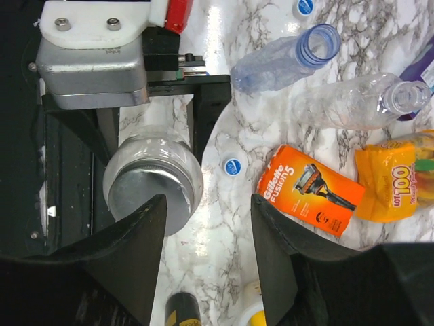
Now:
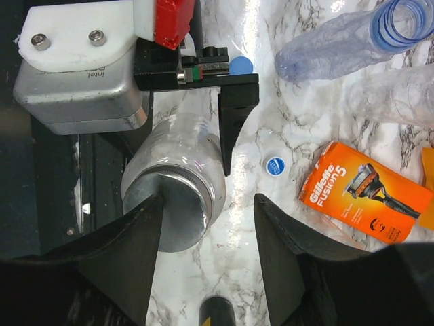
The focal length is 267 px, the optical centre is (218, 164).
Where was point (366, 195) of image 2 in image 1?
[311, 192]
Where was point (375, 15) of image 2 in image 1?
[298, 40]
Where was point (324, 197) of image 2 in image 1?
[276, 194]
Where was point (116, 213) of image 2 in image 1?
[82, 215]
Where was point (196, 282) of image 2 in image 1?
[162, 279]
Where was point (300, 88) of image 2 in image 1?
[253, 98]
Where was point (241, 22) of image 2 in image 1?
[200, 40]
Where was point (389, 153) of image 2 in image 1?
[329, 155]
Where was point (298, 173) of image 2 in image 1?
[253, 173]
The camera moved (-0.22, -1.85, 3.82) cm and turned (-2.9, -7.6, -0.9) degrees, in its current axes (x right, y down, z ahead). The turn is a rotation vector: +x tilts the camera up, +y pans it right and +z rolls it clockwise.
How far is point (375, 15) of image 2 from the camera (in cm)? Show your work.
Match in image 1: (298, 40)
Lens distortion: small
Corrected for the turn = (298, 40) rotated by (2.9, 7.6, 0.9) degrees = (343, 18)
Disparity in x = 343 - 375 = -32 px
Pixels from centre = 343 - 218 = 125 px
Depth = (focal length · move right - pixels from centre · move ahead) / disparity = (267 · (-0.22) - 125 · 3.82) / (-32) = (-58.74 - 477.5) / (-32) = -536.24 / (-32) = 16.8 cm
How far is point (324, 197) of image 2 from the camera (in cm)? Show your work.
Match in image 1: (276, 194)
Lens distortion: small
Corrected for the turn = (276, 194) rotated by (2.9, 7.6, 0.9) degrees = (314, 182)
Disparity in y = 182 - 197 = -15 px
Pixels from centre = 182 - 164 = 18 px
Depth = (focal length · move down - pixels from centre · move ahead) / disparity = (267 · (-1.85) - 18 · 3.82) / (-15) = (-493.95 - 68.76) / (-15) = -562.71 / (-15) = 37.5 cm
